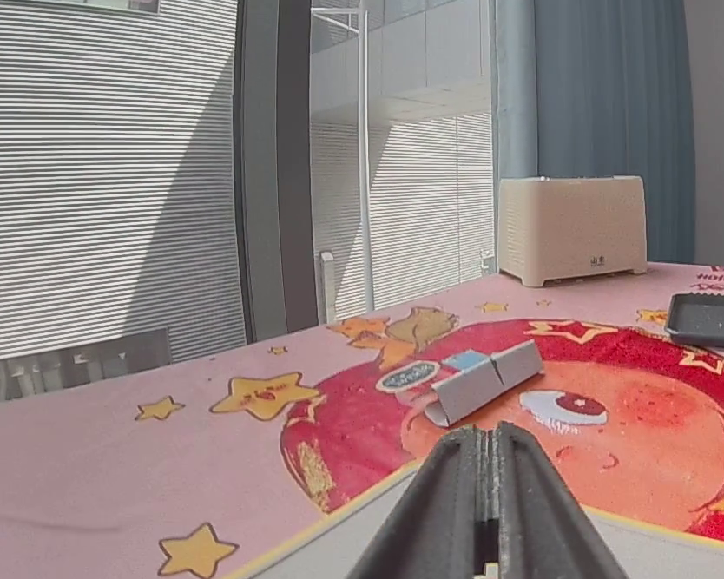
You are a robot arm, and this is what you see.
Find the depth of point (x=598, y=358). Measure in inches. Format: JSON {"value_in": 14.6}
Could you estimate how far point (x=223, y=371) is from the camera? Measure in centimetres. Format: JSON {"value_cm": 41.0}
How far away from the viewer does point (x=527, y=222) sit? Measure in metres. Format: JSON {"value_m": 0.621}
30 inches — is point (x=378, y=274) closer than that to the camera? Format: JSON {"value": false}
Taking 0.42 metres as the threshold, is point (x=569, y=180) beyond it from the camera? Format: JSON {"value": true}
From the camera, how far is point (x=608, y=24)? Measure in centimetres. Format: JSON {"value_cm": 120.5}
